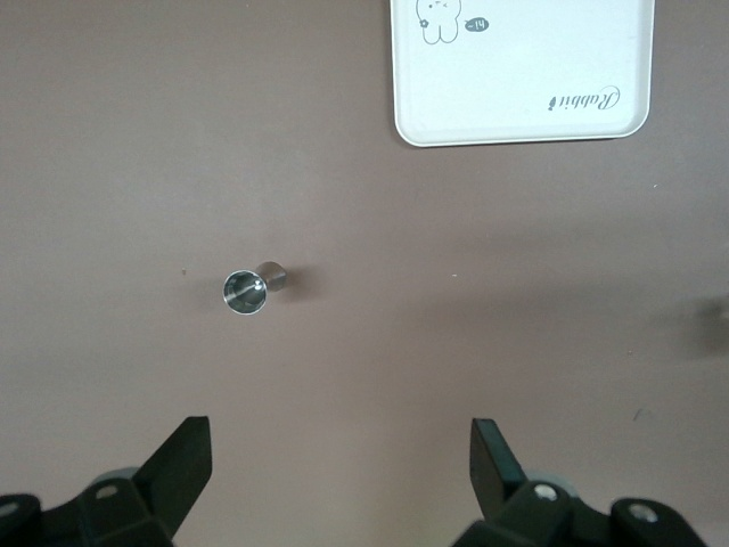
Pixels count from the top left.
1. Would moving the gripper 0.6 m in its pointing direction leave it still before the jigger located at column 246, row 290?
No
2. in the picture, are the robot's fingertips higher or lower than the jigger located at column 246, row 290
Lower
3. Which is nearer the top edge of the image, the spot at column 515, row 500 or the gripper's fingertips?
The gripper's fingertips
